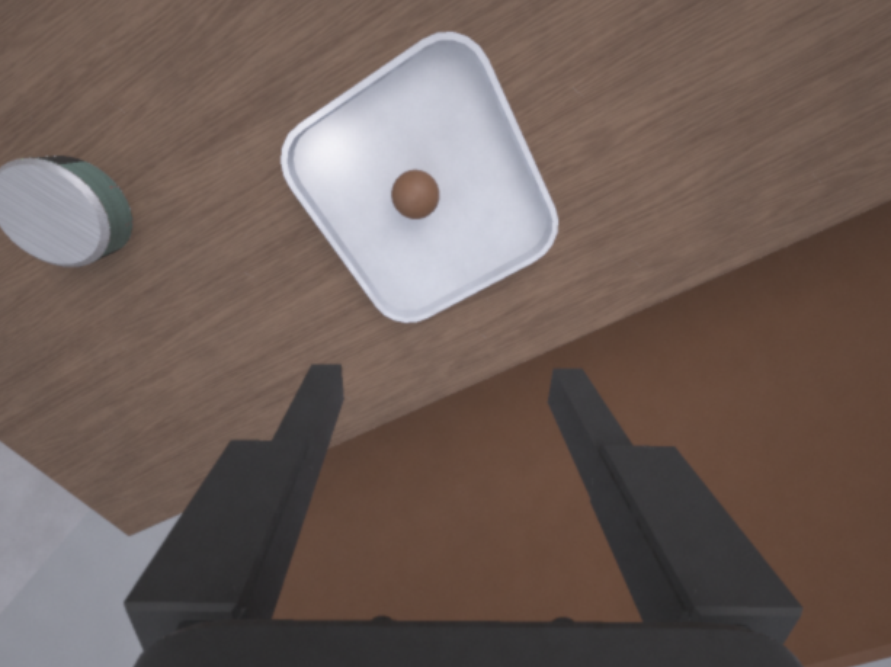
closest to claw, the ball @ x=414, y=193 or the tray @ x=445, y=138 = the ball
end effector lateral offset to the can @ x=61, y=209 = 289 mm left
forward reach from the gripper tips to the can @ x=61, y=209 = 151 mm
the spot at pixel x=730, y=461 alignment move from the gripper's centerline = 302 mm right, 208 mm down
the spot at pixel x=730, y=461 observed depth = 394 mm
